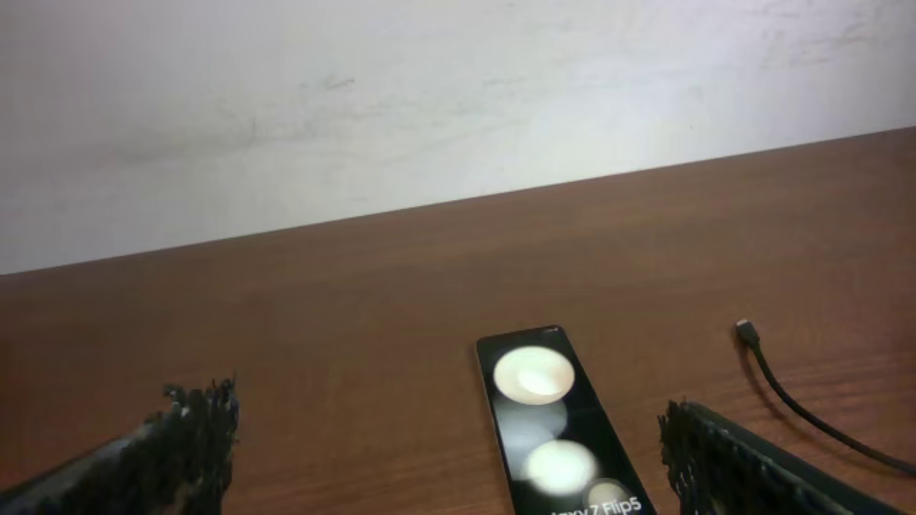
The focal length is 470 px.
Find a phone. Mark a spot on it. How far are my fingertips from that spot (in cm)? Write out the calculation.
Where the fingertips would meet: pixel (454, 422), depth ~ 9.5 cm
Phone: pixel (570, 474), depth ~ 26.0 cm
Ahead = object depth - fingertip depth = 26.0 - 9.5 = 16.5 cm
Right of the fingertips ~ 6.4 cm
Down from the fingertips ~ 8.8 cm
Straight-line distance = sqrt(ahead**2 + right**2 + down**2) = sqrt(16.5**2 + 6.4**2 + 8.8**2) = 19.8 cm
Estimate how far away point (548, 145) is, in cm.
61.4
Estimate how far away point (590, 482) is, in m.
0.254
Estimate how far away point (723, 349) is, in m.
0.335
